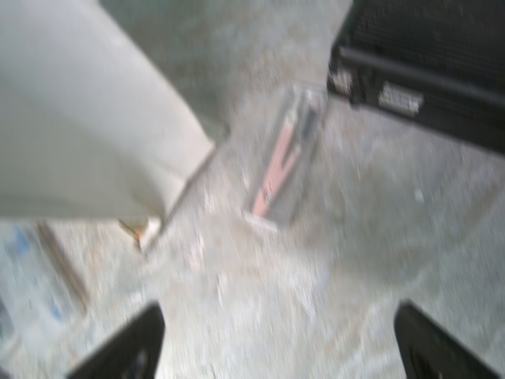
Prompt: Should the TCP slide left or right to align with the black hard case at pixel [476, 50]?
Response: Right.

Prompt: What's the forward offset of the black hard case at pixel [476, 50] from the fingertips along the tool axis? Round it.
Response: 6 inches.

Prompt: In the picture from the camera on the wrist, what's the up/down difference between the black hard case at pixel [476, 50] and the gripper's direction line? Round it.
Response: 4 inches up.

